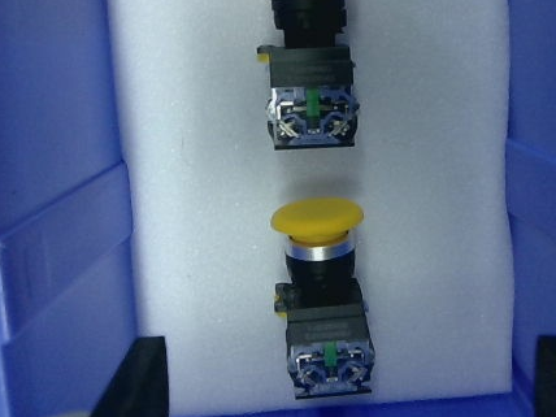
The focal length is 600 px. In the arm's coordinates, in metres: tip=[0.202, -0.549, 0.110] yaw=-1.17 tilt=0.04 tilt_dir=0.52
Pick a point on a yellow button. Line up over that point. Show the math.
Yellow button: at (311, 221)
Spot straight below the gripper: (343, 256)
Error right in the picture ~ -0.012 m
Error up in the picture ~ 0.015 m
Picture right, in the arm's axes = (cos(yaw), sin(yaw)) = (cos(-1.17), sin(-1.17)) = (0.390, -0.921)
Picture up, in the arm's axes = (-sin(yaw), cos(yaw)) = (0.921, 0.390)
Move = error right * picture right + error up * picture up = -0.012 * (0.390, -0.921) + 0.015 * (0.921, 0.390) = (0.009, 0.017) m
Goal = tip + move = (0.202, -0.549) + (0.009, 0.017) = (0.211, -0.532) m
Length of the move = sqrt(0.009**2 + 0.017**2) = 0.019 m
Lined up before moving (within 0.02 m)? 0.019 < 0.02, so yes
